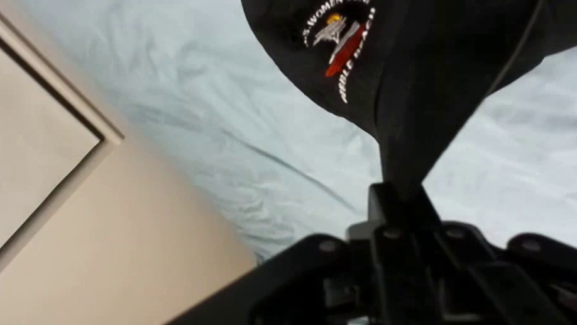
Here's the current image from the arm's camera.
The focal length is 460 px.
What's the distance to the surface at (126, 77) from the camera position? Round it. 3 ft.
